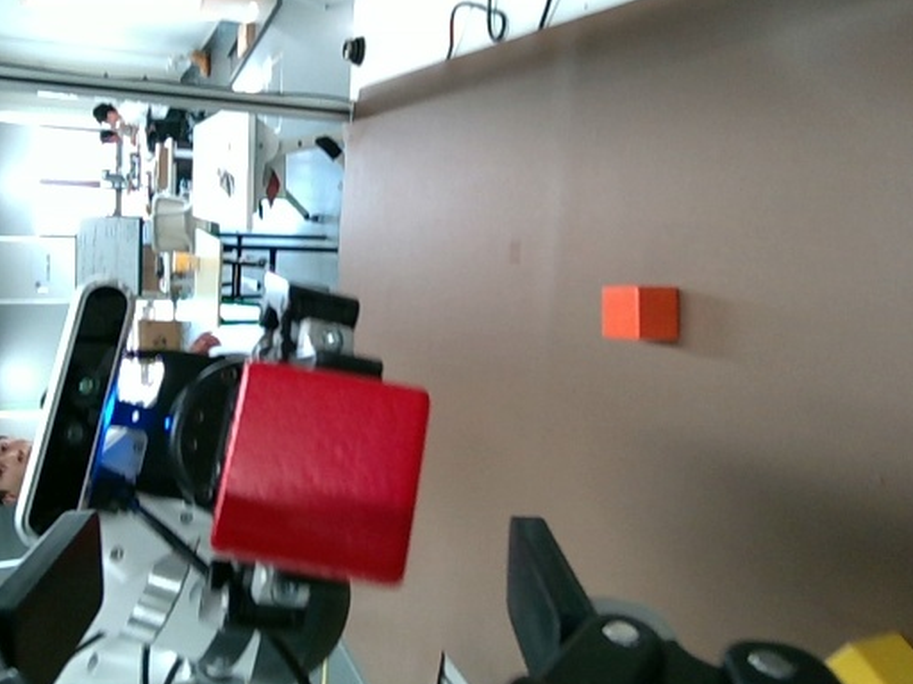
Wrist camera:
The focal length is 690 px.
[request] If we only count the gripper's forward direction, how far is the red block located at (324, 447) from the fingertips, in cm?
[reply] 1.7
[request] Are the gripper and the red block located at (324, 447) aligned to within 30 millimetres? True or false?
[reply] True
